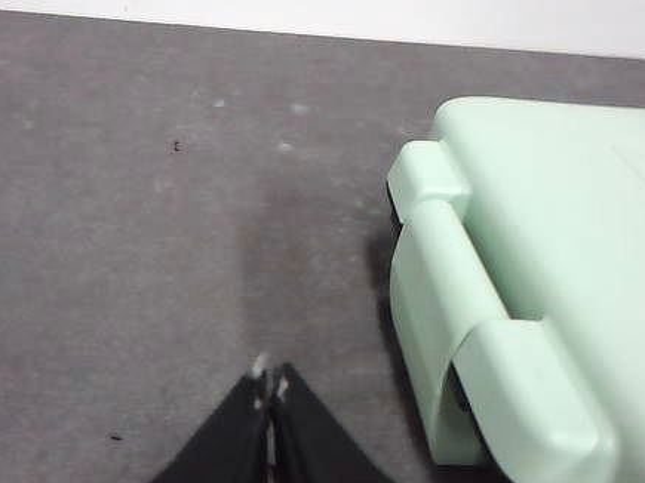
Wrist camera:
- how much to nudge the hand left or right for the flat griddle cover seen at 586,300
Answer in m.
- 0.094 m right
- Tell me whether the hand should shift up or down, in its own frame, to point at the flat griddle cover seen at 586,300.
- Down
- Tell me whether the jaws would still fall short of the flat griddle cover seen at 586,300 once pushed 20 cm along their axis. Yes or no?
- No
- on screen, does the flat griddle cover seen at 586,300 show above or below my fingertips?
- Above
